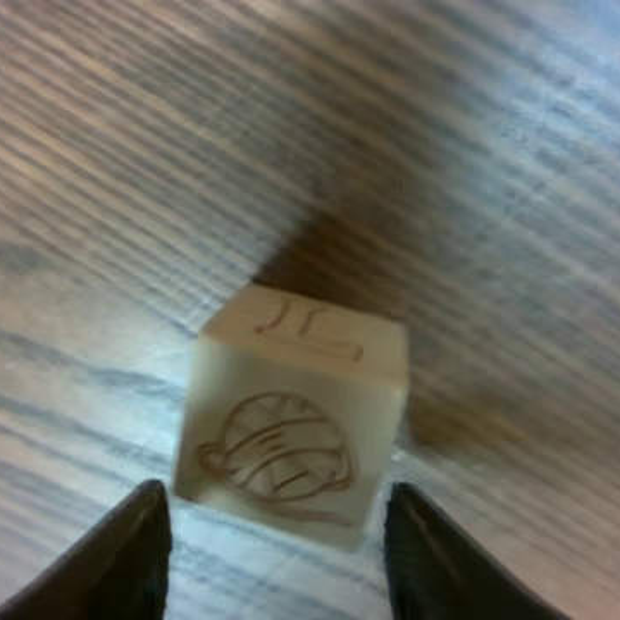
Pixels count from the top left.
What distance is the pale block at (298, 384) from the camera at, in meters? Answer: The pale block at (298, 384) sits about 0.081 meters away.
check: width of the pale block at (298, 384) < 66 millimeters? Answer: yes
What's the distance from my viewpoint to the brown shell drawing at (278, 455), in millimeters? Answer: Close to 83 millimeters.
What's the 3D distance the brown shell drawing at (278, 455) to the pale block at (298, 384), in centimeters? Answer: Roughly 1.2 centimeters.
